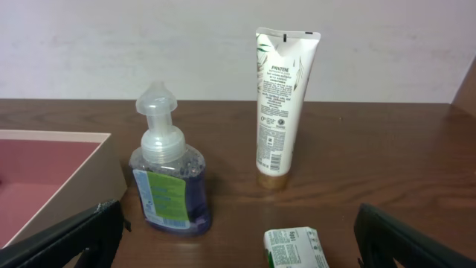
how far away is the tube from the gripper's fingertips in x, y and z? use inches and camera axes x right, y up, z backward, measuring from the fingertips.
[2.1, 5.0, -6.5]
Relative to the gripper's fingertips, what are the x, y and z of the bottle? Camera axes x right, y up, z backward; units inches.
[-2.6, 0.3, -5.2]
